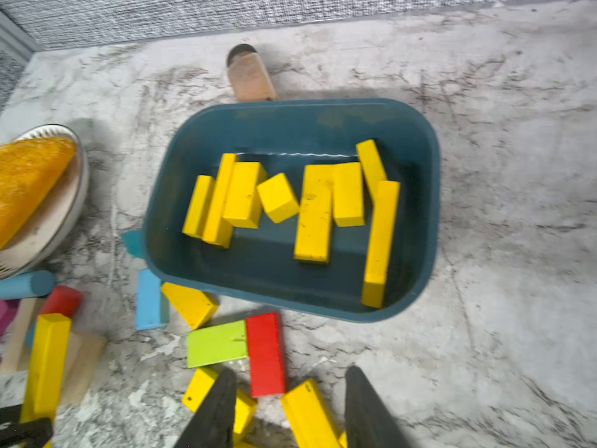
**Is the lime-green block near <218, 343> farther from the camera than the yellow block near <311, 422>, or is it the other way around?**
The lime-green block.

**narrower than 0.07 m, the red block near <264, 324>?**
Yes.

**How distant is the yellow block near <311, 422> from the lime-green block near <218, 343>, in m?**
0.100 m.

